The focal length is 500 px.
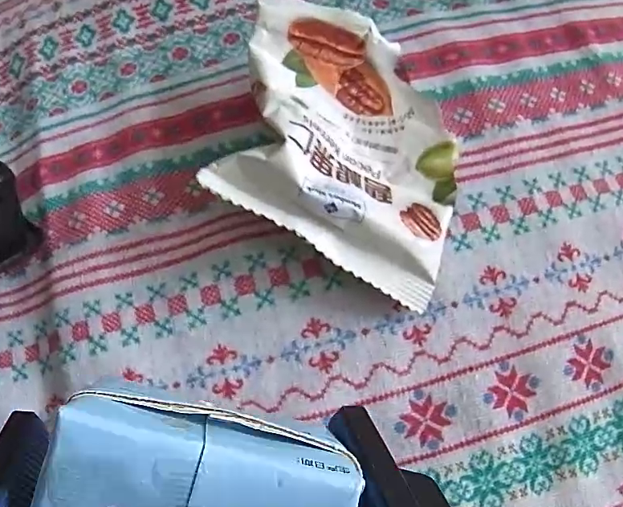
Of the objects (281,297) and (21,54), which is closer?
(281,297)

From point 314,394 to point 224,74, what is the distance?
5.04 inches

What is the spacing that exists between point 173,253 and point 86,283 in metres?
0.033

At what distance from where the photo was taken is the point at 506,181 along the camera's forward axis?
194mm

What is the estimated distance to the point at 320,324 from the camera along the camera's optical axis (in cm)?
17.7

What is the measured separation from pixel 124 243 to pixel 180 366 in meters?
0.049

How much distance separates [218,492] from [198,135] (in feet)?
0.493

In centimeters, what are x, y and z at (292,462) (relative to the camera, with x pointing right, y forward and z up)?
(-0.2, 8.5, -3.3)

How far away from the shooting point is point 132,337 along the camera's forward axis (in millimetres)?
176

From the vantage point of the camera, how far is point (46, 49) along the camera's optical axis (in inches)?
8.89

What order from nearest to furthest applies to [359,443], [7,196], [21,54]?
[359,443] < [7,196] < [21,54]

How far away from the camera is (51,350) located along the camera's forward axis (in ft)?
0.573

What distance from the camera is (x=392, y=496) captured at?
86mm

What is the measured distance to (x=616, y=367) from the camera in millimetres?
169

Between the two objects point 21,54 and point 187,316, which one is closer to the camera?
point 187,316

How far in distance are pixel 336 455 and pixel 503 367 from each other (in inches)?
3.83

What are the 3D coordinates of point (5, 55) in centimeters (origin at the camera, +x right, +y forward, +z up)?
(-14.3, 22.8, 9.7)

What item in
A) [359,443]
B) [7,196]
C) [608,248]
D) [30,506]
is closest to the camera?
[30,506]

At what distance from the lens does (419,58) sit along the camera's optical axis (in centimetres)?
20.9

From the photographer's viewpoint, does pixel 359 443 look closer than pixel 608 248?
Yes

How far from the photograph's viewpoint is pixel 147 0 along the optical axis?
0.765 feet

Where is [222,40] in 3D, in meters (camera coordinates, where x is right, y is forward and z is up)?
(-0.035, 0.222, 0.089)

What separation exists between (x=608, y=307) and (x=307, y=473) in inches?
5.56
